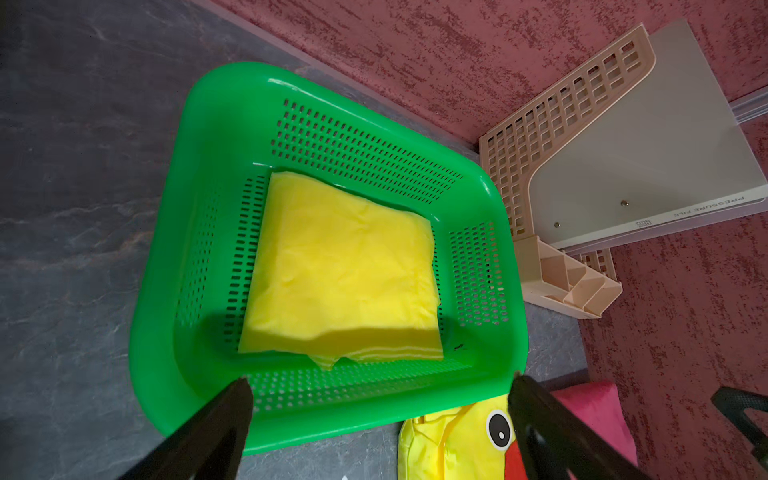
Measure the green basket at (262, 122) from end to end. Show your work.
True span ≈ 27.4 cm
Endpoints: (305, 441), (382, 117)
Apparent span = sqrt((382 - 305)^2 + (441 - 117)^2) = 333 px
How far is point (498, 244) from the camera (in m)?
0.37
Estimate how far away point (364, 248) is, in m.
0.32
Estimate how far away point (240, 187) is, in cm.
28.2
